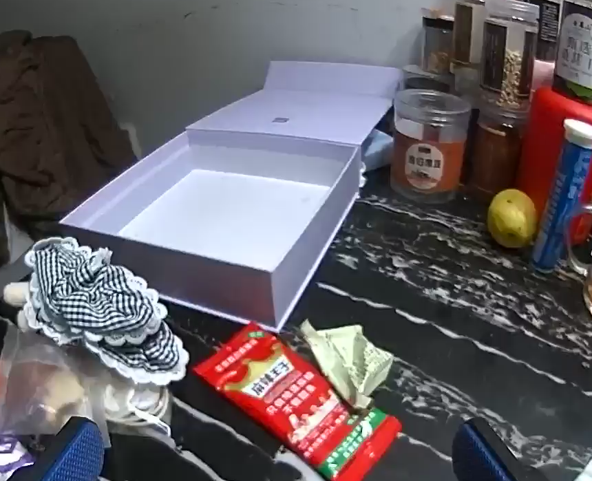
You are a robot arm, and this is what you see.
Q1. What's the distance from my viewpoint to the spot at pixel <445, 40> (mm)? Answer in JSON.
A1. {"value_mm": 518}

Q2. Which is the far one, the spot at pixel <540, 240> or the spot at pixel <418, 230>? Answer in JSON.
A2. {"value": "spot at pixel <418, 230>"}

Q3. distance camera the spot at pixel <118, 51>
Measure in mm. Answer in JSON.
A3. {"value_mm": 883}

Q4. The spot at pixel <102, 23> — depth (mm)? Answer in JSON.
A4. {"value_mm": 851}

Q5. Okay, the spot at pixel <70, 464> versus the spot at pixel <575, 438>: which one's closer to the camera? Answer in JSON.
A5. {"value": "spot at pixel <70, 464>"}

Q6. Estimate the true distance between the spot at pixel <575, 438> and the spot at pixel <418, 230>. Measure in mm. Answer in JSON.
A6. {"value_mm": 254}

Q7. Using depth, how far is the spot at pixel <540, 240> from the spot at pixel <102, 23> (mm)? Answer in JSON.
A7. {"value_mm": 999}

